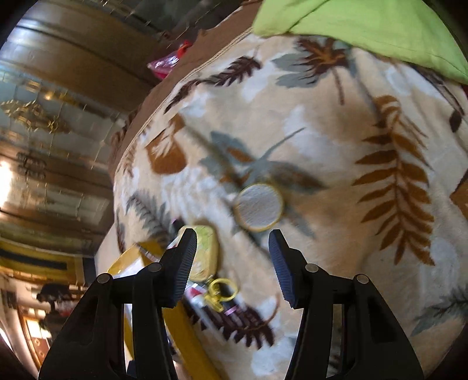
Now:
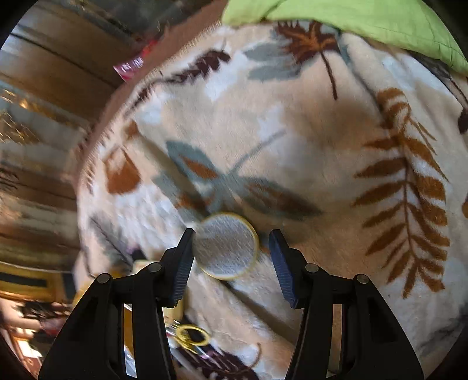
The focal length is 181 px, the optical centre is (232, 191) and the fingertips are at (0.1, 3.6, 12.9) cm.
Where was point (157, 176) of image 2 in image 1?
[202, 160]
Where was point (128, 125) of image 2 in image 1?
[172, 117]
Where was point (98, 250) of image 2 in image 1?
[136, 225]
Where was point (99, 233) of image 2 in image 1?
[140, 210]
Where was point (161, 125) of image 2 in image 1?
[205, 118]
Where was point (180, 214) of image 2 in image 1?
[223, 187]
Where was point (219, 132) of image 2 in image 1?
[253, 127]
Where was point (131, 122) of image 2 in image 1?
[175, 115]
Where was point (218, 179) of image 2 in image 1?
[252, 162]
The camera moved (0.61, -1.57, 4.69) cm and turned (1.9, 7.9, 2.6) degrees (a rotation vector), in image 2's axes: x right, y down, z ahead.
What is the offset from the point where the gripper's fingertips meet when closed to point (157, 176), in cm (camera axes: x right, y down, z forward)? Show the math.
In image 1: (202, 160)
Lens distortion: too large to triangulate
Estimated depth ≈ 16.0 cm
Right of the camera ≈ -7.1 cm
Down from the camera ≈ -1.3 cm
From the fingertips = (right, down, depth) - fingertips = (-7.1, -1.3, 16.0) - (0.1, 3.6, 12.9) = (-7.2, -4.9, 3.1) cm
Between the fingers? no
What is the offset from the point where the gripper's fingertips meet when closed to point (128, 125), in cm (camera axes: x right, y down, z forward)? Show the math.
In image 1: (172, 117)
Lens distortion: too large to triangulate
Estimated depth ≈ 19.2 cm
Right of the camera ≈ -13.3 cm
Down from the camera ≈ -8.3 cm
From the fingertips = (right, down, depth) - fingertips = (-13.3, -8.3, 19.2) - (0.1, 3.6, 12.9) = (-13.4, -11.9, 6.3) cm
Between the fingers? no
